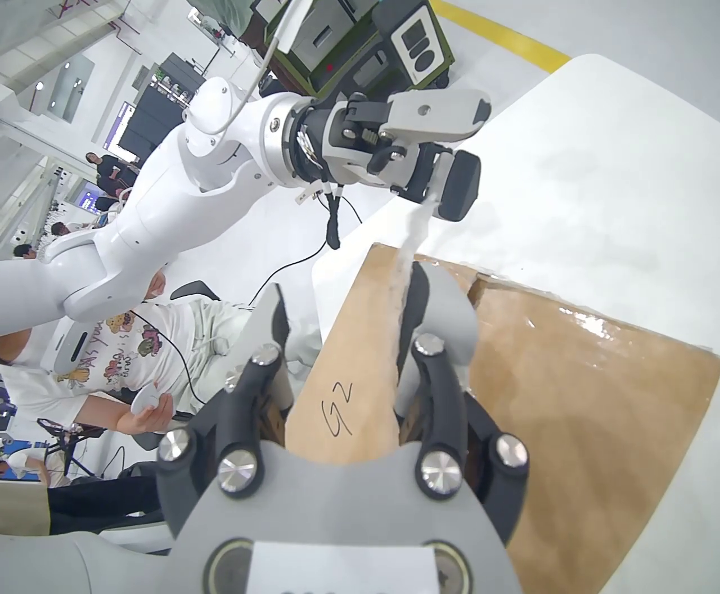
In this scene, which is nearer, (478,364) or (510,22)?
(478,364)

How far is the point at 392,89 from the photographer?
1.434 m

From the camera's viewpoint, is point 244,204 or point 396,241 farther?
point 396,241

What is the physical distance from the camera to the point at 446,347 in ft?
0.285

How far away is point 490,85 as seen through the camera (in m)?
1.210

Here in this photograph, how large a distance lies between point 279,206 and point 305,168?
79.91 inches

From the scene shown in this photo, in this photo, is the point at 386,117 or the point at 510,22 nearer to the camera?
the point at 386,117

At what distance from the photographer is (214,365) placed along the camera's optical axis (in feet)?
2.758

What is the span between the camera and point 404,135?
0.457 ft

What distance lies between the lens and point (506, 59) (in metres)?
1.200

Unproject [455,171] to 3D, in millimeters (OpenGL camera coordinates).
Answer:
(91, 96, -221)

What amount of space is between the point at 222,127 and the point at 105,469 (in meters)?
3.638

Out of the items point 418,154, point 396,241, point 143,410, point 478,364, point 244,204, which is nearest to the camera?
point 478,364

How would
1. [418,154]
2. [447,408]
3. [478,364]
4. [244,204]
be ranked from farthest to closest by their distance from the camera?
[244,204], [418,154], [478,364], [447,408]

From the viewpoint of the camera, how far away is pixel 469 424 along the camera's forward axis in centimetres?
6.8

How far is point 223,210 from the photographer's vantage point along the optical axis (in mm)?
278

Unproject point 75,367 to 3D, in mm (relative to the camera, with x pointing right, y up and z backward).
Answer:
(-694, -211, -646)

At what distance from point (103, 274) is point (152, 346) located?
1.909 feet

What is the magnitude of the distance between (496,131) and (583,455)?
44.6 centimetres

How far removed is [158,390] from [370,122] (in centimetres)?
97.0

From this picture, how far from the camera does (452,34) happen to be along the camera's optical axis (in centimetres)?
153.3

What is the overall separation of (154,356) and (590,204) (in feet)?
3.414

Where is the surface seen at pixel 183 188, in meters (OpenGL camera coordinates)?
(-0.159, 0.095, -0.257)
